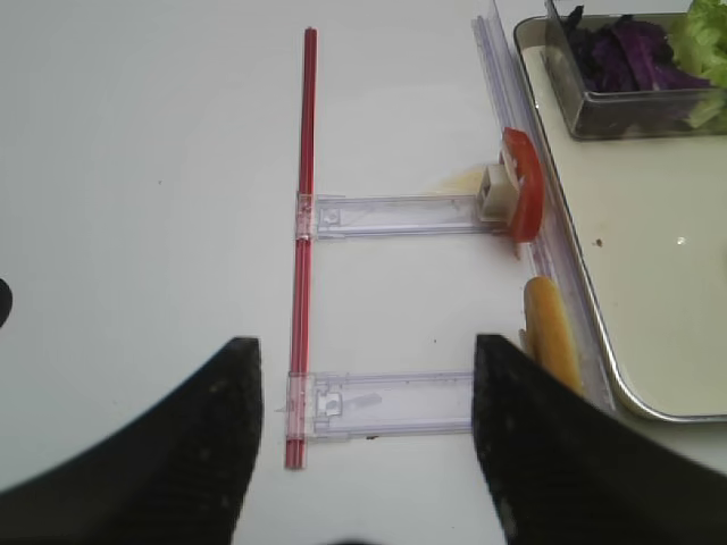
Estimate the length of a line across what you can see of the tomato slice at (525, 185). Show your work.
Actual size: about 7.5 cm
Edges: (522, 132), (529, 241)
Size in the image = sqrt((529 - 522)^2 + (241 - 132)^2) = 109 px
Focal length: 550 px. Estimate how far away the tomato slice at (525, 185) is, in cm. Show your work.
Distance from the camera = focal length * actual size / size in the image = 550 * 7.5 / 109 = 37.8 cm
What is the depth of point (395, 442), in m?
0.322
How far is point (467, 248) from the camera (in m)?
0.396
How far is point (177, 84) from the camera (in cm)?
49.7
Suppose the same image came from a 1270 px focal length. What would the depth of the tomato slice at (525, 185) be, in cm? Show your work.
Distance from the camera = focal length * actual size / size in the image = 1270 * 7.5 / 109 = 87.4 cm
